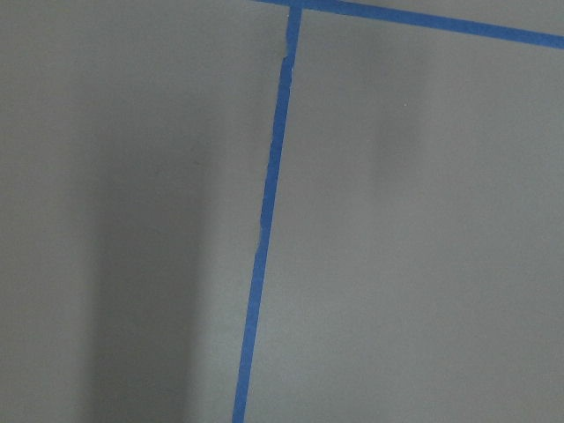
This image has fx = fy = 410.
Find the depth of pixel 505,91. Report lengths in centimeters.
33.6

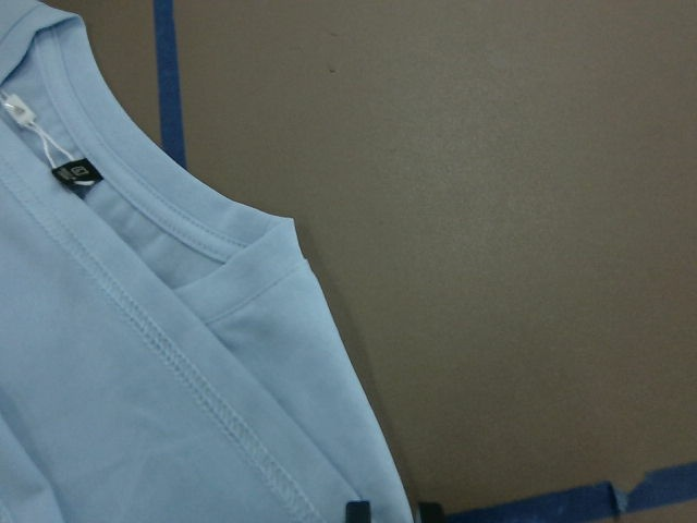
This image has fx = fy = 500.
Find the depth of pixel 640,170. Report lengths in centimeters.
19.6

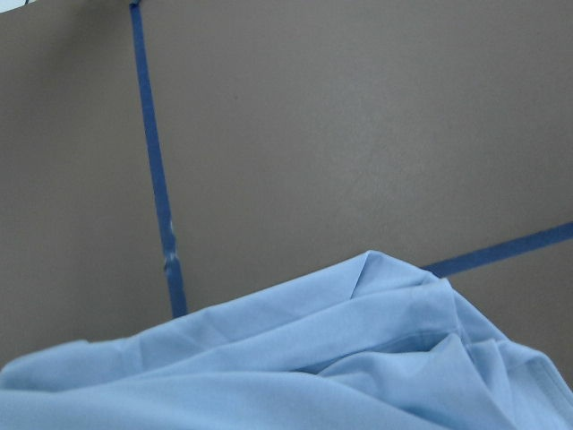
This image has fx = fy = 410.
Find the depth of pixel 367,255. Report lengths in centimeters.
26.3

